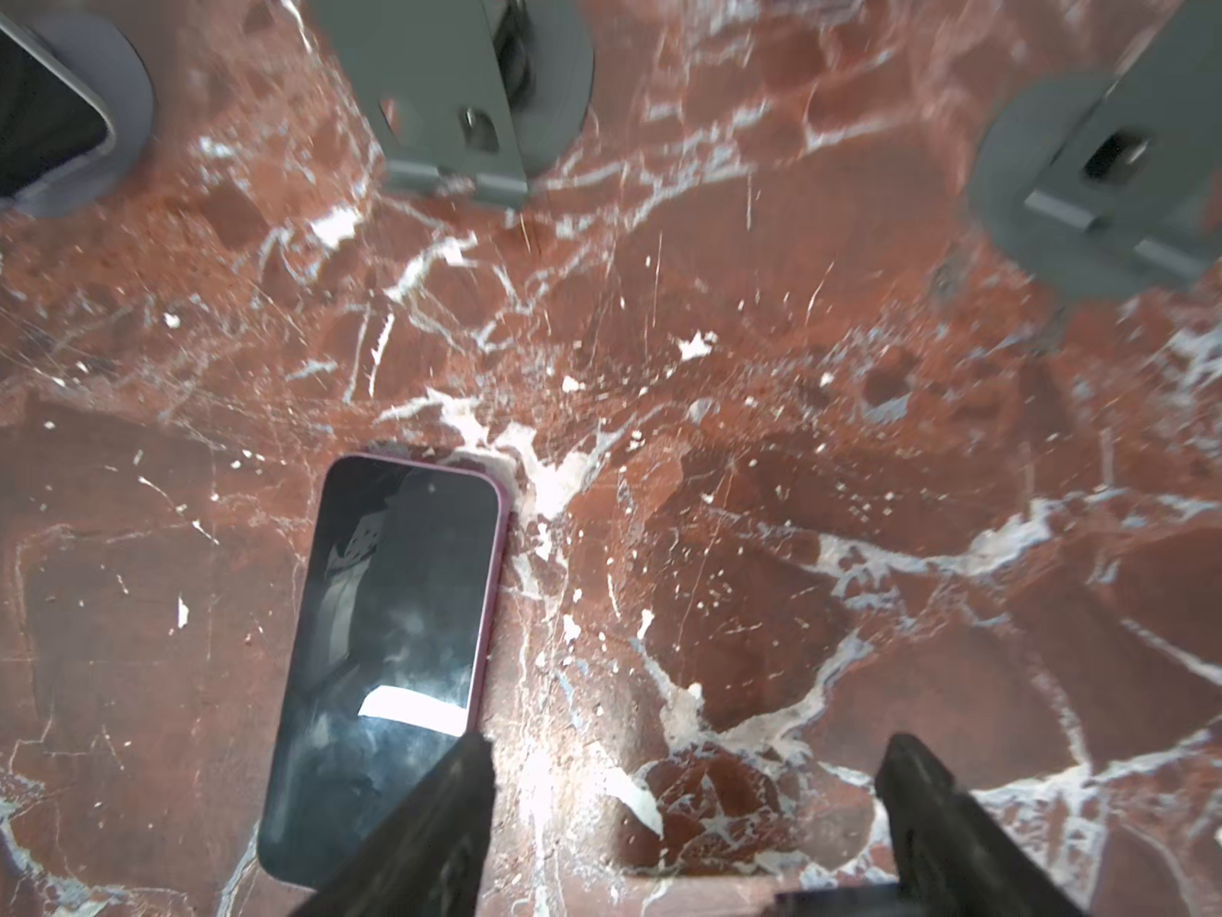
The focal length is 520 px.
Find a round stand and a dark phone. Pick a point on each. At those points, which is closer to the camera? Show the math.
Round stand: at (85, 43), depth ≈ 22.8 cm
Dark phone: at (381, 698), depth ≈ 19.0 cm
Comparison: 19.0 < 22.8
Closer: dark phone
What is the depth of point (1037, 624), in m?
0.185
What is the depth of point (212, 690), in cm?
20.2
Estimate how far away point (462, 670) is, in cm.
18.8
